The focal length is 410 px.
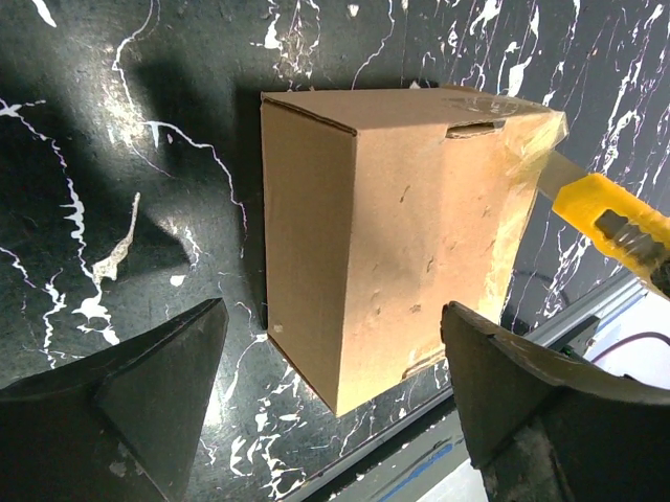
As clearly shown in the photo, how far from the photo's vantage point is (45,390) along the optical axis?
65mm

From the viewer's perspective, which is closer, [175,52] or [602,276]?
[175,52]

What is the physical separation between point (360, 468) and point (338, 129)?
1.019ft

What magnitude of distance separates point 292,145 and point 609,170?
35.0 centimetres

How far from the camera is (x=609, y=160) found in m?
0.355

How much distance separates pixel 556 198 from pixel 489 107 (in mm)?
47

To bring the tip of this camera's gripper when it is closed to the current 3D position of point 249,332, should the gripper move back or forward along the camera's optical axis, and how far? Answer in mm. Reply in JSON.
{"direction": "forward", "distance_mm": 48}

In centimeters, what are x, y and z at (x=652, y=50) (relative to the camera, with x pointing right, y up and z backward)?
(24.4, 15.8, -31.3)

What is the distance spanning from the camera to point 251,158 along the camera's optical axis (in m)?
0.159

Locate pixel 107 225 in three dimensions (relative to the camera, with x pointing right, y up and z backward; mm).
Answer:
(-78, 10, -138)

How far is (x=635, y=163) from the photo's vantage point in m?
0.393

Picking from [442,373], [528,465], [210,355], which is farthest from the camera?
[442,373]

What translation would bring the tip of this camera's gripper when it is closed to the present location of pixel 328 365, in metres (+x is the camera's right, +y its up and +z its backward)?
(-0.001, -0.022, -0.004)

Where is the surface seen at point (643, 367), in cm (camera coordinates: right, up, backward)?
(54.4, -20.0, -71.5)

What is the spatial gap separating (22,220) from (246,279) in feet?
0.276

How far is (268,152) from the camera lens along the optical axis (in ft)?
0.500

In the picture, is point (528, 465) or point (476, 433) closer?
point (528, 465)

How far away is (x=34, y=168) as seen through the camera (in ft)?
0.392

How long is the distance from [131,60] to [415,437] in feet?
1.183

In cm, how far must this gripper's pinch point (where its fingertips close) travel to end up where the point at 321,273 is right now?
1.5

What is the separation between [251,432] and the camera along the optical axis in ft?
0.758

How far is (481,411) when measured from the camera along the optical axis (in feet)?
0.353

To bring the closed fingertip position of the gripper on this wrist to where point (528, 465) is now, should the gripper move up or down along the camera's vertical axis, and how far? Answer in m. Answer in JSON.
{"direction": "down", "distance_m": 0.023}

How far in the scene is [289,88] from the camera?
0.509ft

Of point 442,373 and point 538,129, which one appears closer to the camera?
point 538,129

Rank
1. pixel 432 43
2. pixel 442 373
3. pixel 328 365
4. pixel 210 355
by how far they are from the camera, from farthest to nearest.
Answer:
pixel 442 373, pixel 432 43, pixel 328 365, pixel 210 355

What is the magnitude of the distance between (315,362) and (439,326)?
56 millimetres
